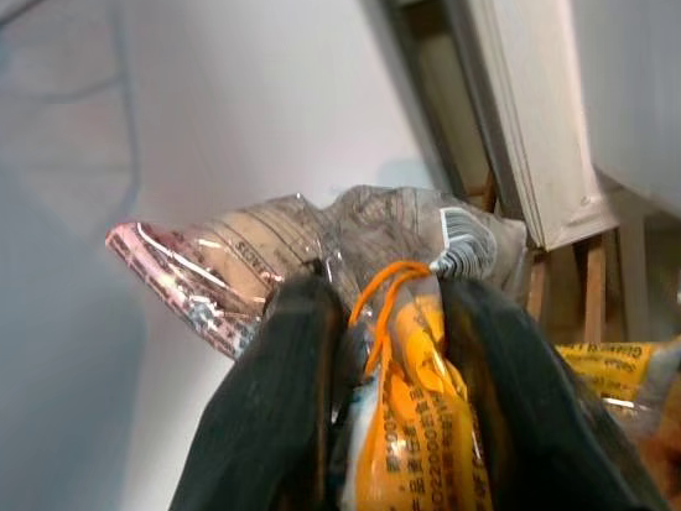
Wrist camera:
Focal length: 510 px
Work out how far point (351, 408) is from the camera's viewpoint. 0.080 m
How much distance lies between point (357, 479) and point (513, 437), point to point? 0.023 m
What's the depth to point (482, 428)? 0.074 m
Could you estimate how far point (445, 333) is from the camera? 0.090 m
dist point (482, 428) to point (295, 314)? 0.033 m
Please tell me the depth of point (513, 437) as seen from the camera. 0.064 m
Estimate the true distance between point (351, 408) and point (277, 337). 0.017 m
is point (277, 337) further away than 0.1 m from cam nope
